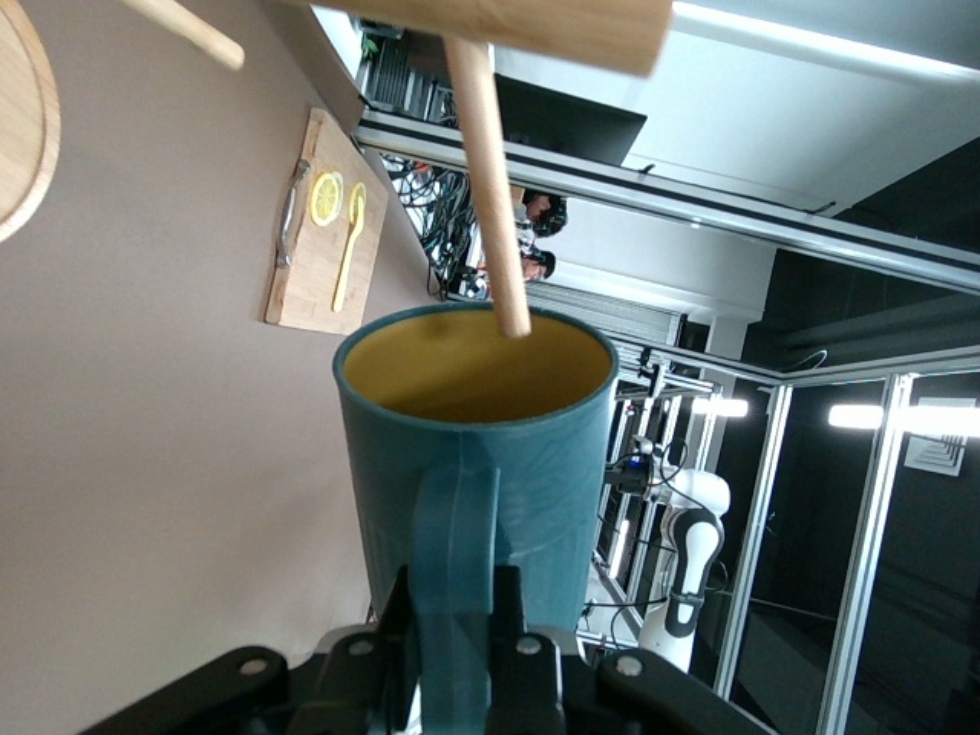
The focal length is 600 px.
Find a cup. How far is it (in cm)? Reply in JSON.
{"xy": [478, 429], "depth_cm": 13.9}
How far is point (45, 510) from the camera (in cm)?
38.3
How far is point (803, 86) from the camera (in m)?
3.130
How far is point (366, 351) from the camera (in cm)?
18.1
